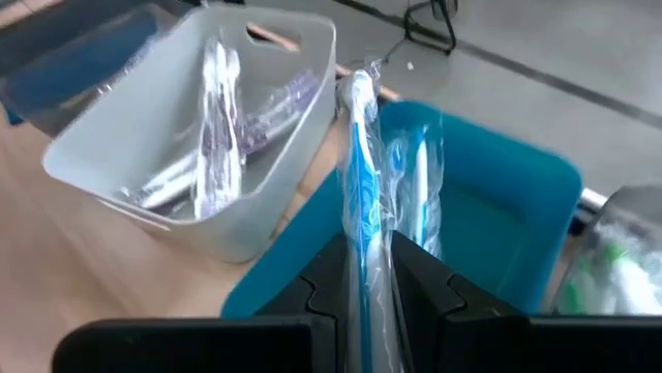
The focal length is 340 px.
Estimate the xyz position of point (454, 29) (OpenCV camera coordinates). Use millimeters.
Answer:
(634, -850, 1807)

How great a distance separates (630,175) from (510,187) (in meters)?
1.395

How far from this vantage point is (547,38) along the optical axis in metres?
1.697

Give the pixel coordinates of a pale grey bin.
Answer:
(197, 135)

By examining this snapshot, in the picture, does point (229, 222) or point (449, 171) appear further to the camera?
point (449, 171)

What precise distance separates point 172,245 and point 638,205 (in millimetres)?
298

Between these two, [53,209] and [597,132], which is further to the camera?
[597,132]

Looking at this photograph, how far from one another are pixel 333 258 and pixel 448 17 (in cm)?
178.5

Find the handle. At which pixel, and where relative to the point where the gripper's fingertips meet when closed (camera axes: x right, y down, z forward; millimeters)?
(361, 249), offset (-4, -2, -18)

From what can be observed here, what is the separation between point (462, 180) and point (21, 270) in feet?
1.135

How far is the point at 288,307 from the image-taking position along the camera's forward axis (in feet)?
0.197

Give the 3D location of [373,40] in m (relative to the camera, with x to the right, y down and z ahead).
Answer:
(0.198, -0.790, 1.818)

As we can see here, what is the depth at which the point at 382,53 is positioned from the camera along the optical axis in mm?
1748

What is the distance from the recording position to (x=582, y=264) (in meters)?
0.186

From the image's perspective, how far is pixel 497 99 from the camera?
1499 millimetres

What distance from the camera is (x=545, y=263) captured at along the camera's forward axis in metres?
0.167

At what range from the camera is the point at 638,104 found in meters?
1.407

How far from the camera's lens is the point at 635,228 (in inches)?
6.63

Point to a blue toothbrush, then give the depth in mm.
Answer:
[360,155], 112 mm
